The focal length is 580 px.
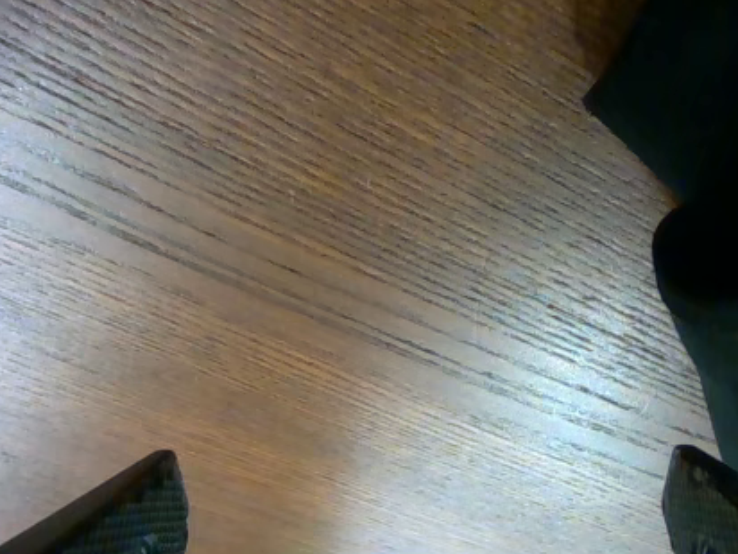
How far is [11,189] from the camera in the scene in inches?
5.34

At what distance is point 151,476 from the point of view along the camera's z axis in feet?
0.290

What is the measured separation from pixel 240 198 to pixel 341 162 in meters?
0.024

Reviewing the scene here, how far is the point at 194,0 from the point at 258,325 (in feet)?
0.249

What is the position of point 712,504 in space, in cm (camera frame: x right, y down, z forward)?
(4.8, 3.2, 7.6)

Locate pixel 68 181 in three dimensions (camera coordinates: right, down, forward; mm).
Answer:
(-64, -20, 132)

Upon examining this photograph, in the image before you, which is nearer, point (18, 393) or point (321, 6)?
point (321, 6)

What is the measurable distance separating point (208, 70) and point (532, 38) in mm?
59

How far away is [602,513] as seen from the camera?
0.179 m

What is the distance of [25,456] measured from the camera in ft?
0.676

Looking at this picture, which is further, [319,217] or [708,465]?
[319,217]

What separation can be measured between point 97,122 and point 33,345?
78 millimetres

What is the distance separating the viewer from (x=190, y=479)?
20.1 cm

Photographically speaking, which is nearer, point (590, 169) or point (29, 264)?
point (590, 169)

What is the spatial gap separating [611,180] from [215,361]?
0.110m

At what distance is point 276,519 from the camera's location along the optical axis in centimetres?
20.9

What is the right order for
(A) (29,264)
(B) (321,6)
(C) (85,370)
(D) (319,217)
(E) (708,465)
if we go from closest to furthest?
(E) (708,465), (B) (321,6), (D) (319,217), (A) (29,264), (C) (85,370)

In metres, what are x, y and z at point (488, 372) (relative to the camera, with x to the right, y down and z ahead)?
(0.031, 0.024, 0.147)

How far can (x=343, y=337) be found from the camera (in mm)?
148

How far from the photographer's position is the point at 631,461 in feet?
0.530

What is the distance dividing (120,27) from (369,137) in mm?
48

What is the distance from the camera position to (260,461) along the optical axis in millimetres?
188

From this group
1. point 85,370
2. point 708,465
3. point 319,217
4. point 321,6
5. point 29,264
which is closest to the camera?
point 708,465
